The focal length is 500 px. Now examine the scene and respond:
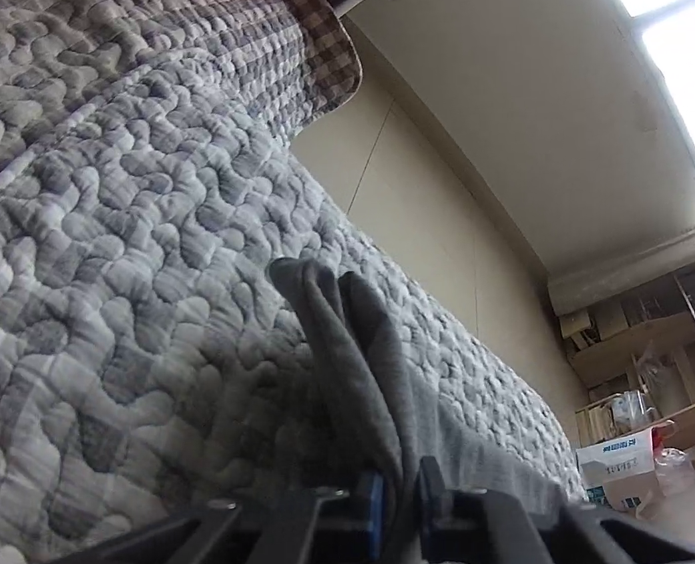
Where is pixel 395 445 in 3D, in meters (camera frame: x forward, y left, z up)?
(0.138, -0.013, -0.047)

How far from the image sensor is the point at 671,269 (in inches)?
83.01

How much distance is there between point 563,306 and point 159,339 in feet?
8.080

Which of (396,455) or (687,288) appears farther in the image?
(687,288)

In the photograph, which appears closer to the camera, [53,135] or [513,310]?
[53,135]

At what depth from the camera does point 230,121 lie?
289 mm

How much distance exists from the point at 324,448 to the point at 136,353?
0.096 metres

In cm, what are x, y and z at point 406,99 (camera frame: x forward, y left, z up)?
(213.2, -24.8, 82.5)

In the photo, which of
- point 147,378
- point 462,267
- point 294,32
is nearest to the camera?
point 147,378

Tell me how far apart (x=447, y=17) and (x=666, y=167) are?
1.256 m

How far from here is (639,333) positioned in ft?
7.128

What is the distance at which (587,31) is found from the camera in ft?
5.903

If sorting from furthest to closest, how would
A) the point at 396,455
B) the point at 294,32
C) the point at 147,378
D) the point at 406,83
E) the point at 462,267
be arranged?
the point at 406,83 > the point at 462,267 > the point at 294,32 > the point at 147,378 > the point at 396,455

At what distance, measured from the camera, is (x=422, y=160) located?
6.543ft

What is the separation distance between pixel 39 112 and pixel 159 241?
98 mm

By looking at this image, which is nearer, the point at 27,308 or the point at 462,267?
the point at 27,308

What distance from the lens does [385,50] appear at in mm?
2035

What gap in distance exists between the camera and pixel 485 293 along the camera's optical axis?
183.6 cm

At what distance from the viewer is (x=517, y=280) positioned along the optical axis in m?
2.275

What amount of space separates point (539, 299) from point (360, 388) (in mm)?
2450

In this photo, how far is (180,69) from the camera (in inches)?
10.97

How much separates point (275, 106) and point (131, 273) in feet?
1.185

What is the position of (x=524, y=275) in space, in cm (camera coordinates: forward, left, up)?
(240.6, -88.2, 4.9)
